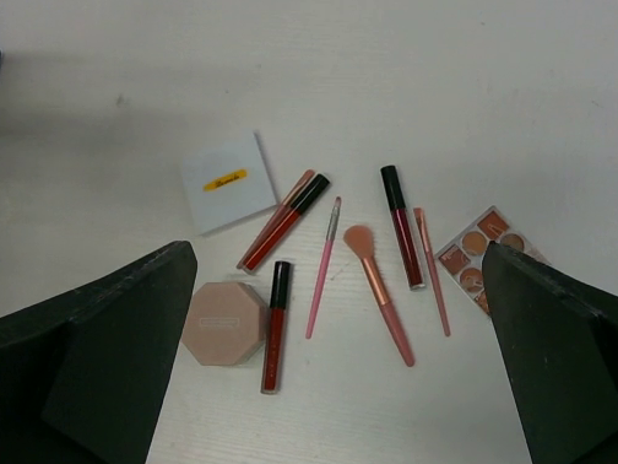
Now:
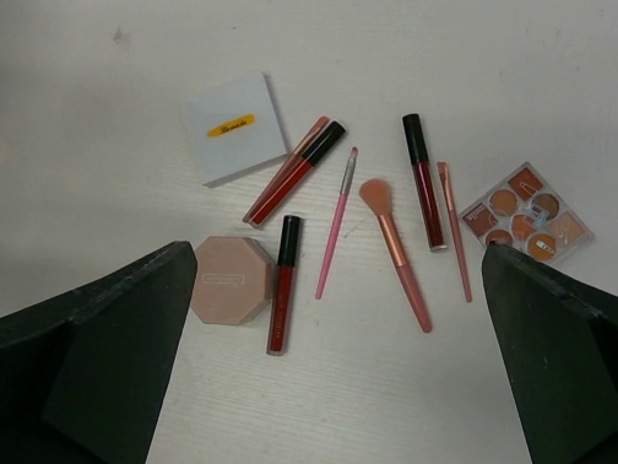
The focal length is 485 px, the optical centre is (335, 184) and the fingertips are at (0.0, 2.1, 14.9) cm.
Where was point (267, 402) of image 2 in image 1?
[262, 440]
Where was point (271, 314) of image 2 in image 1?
[265, 355]
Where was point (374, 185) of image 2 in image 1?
[357, 231]
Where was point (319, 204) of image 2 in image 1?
[307, 250]
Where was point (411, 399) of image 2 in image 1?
[398, 431]
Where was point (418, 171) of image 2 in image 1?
[396, 216]
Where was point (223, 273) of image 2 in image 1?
[219, 316]
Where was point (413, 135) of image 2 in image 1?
[391, 184]
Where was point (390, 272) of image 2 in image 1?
[374, 311]
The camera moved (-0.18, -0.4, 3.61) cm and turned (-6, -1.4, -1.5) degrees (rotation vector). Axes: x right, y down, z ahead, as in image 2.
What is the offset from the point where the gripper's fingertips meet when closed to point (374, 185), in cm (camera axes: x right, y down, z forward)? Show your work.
Same point in image 1: (357, 231)
Lens distortion: small
With the camera's turn undone = (357, 231) rotated by (6, 1.4, 1.5) degrees = (368, 181)
Shift in x = 368 - 374 = -6 px, too small to triangulate
Depth: about 36.3 cm
Right of the camera = (x - centre x) * depth / focal length = (374 - 335) * 36.3 / 485 = 2.9 cm
Down from the camera = (y - centre y) * depth / focal length = (185 - 184) * 36.3 / 485 = 0.1 cm
From the fingertips = (right, down, depth) - fingertips = (2.9, 0.1, 36.3) - (0.0, 2.1, 14.9) = (2.9, -2.0, 21.4) cm
Would the fingertips close on that exact spot? no
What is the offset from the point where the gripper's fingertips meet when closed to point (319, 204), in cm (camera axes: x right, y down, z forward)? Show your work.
Same point in image 1: (307, 250)
Lens distortion: small
With the camera's turn undone = (307, 250) rotated by (6, 1.4, 1.5) degrees = (318, 198)
Shift in y = 198 - 204 = -6 px, too small to triangulate
Depth: about 37.5 cm
Right of the camera = (x - centre x) * depth / focal length = (319 - 335) * 37.5 / 485 = -1.2 cm
Down from the camera = (y - centre y) * depth / focal length = (204 - 184) * 37.5 / 485 = 1.5 cm
From the fingertips = (right, down, depth) - fingertips = (-1.2, 1.5, 37.5) - (0.0, 2.1, 14.9) = (-1.2, -0.6, 22.6) cm
Would the fingertips close on that exact spot? no
